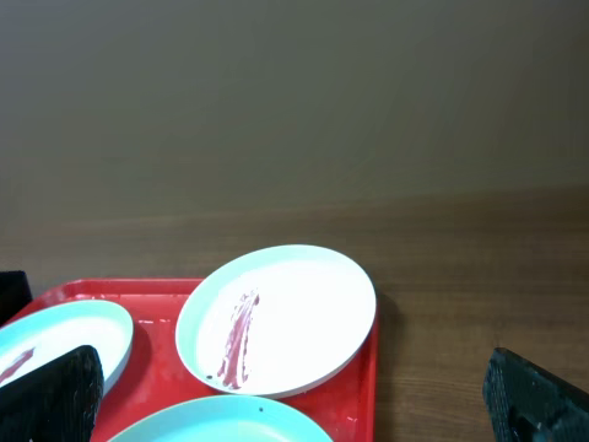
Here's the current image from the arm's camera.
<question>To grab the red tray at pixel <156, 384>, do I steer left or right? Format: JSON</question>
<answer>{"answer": "left"}</answer>
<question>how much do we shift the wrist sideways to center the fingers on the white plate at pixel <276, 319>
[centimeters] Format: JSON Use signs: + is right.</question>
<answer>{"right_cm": -1.7}</answer>
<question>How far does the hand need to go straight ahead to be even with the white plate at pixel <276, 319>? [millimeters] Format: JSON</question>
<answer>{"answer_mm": 233}</answer>
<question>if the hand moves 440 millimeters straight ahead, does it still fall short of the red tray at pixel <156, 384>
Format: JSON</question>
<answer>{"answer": false}</answer>
